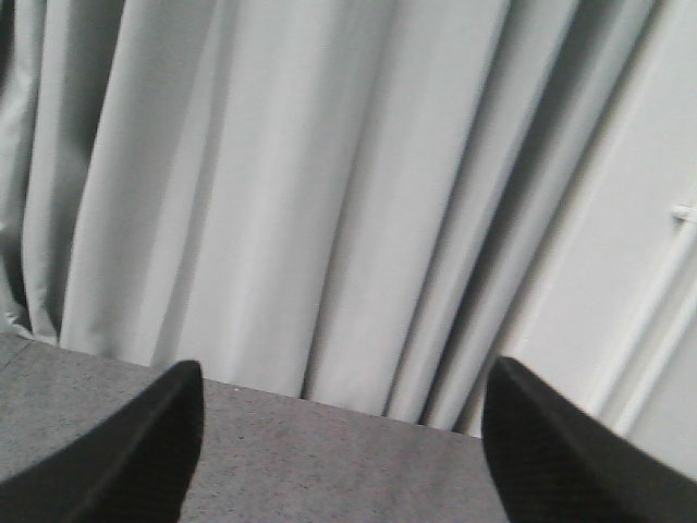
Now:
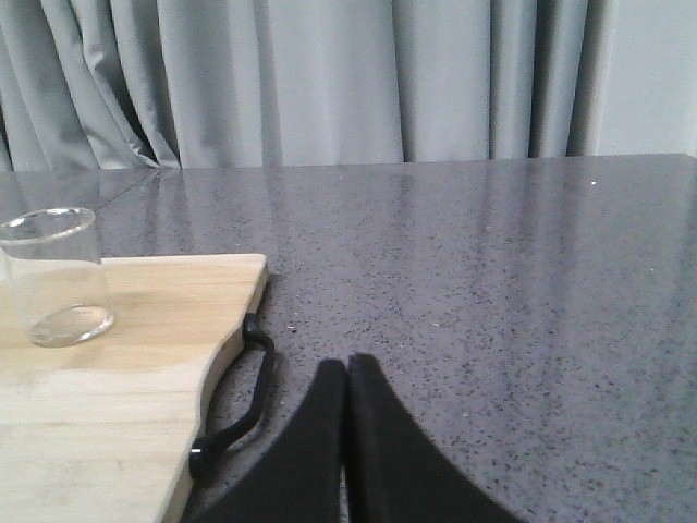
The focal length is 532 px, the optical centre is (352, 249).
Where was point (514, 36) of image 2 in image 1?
[433, 318]
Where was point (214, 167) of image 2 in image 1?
[94, 354]
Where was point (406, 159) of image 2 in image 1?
[303, 394]
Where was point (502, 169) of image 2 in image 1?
[392, 442]
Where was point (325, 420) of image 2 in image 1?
on the gripper
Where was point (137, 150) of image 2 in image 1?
[12, 320]
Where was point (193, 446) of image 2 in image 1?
out of view
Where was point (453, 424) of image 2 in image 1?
out of view
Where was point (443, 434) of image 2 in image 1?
out of view
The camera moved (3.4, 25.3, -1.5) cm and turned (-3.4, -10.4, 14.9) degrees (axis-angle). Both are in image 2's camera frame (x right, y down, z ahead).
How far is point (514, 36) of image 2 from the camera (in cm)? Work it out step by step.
Match in image 1: (433, 318)
Lens distortion: small
Without the rotation = (433, 318) rotated by (3.4, 10.4, -14.9) degrees = (546, 252)
Disparity in y = 252 - 36 = 216 px
Pixels from centre = 252 - 249 = 3 px
Depth = (focal length · move down - pixels from centre · move ahead) / disparity = (532 · 25.3 - 3 · (-1.5)) / 216 = (13459.6 - (-4.5)) / 216 = 13464.1 / 216 = 62.3 cm
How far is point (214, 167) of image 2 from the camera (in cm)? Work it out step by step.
Match in image 1: (94, 354)
Lens distortion: small
Without the rotation = (94, 354) rotated by (3.4, 10.4, -14.9) degrees = (234, 362)
Disparity in y = 362 - 167 = 195 px
Pixels from centre = 362 - 249 = 113 px
Depth = (focal length · move down - pixels from centre · move ahead) / disparity = (532 · 25.3 - 113 · (-1.5)) / 195 = (13459.6 - (-169.5)) / 195 = 13629.1 / 195 = 69.9 cm
